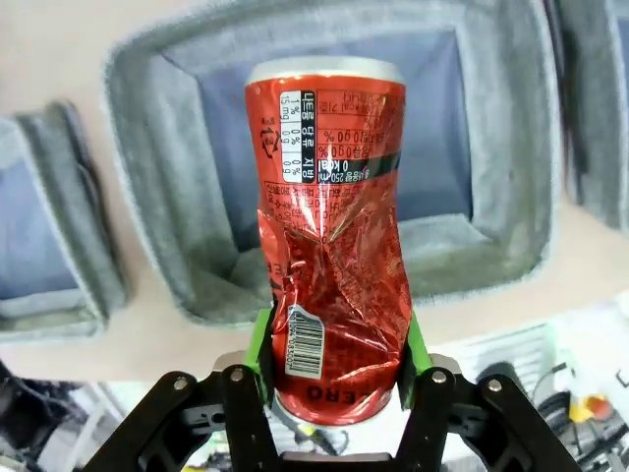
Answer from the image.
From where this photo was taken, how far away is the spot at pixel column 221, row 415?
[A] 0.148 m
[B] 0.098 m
B
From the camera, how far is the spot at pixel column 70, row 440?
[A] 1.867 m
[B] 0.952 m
A
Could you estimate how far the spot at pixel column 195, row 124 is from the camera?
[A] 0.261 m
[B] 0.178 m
A
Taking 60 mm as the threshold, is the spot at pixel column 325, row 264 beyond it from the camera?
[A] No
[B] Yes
B
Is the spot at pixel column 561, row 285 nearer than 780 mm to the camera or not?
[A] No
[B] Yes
B
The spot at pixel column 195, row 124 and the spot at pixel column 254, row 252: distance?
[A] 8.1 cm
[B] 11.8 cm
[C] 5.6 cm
B
